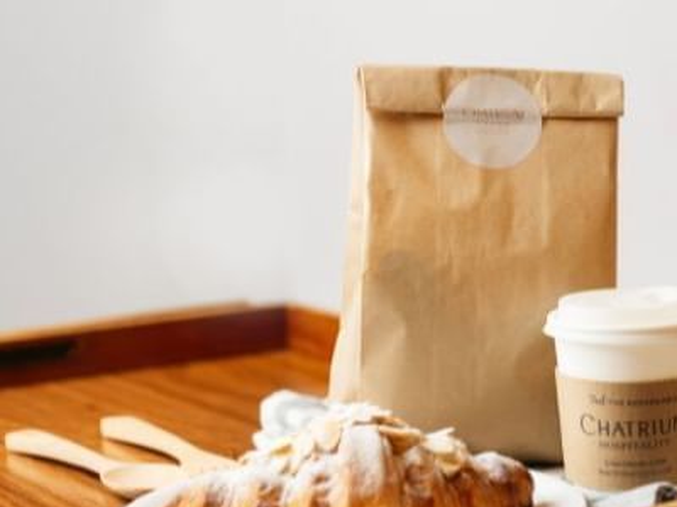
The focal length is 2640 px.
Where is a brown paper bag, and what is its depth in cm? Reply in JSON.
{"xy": [473, 244], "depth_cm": 146.8}
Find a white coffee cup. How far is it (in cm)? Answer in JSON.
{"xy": [630, 384], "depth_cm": 136.1}
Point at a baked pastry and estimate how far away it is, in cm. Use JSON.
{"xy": [347, 492], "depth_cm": 125.6}
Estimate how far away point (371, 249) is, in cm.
145.6
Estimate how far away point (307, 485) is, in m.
1.269
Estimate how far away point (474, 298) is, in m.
1.474
